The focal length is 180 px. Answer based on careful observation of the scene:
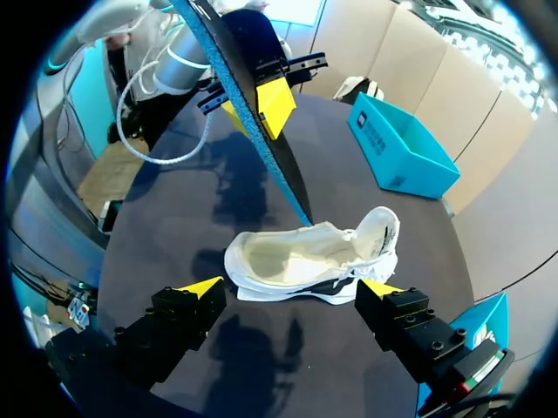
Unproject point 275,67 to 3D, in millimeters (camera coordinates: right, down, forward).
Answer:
(-14, -131, 125)

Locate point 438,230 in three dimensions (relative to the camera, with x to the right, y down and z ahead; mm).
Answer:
(453, 50, 428)

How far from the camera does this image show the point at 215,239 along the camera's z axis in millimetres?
299

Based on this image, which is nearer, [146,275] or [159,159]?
[146,275]

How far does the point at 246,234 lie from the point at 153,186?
0.991 ft

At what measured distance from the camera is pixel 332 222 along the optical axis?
366mm

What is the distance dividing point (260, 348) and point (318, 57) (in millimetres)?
371

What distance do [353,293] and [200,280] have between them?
0.248 metres

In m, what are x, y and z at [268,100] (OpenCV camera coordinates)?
(-0.013, -0.067, 0.093)

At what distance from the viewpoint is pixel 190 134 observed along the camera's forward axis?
441 mm

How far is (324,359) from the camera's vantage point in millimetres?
221

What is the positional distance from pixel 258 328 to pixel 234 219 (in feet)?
0.646

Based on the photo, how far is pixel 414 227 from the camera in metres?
0.409

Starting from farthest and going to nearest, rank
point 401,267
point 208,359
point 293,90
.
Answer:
point 293,90 → point 401,267 → point 208,359

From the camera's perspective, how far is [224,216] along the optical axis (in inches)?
12.86

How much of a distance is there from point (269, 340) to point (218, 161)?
385 millimetres

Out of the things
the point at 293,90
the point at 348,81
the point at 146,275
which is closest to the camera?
the point at 146,275

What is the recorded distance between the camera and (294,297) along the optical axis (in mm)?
273

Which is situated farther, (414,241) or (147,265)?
(414,241)

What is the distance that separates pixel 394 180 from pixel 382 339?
454 mm

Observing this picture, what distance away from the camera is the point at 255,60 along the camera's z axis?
0.418 feet

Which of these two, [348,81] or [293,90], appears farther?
[293,90]

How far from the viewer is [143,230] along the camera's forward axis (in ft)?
0.892
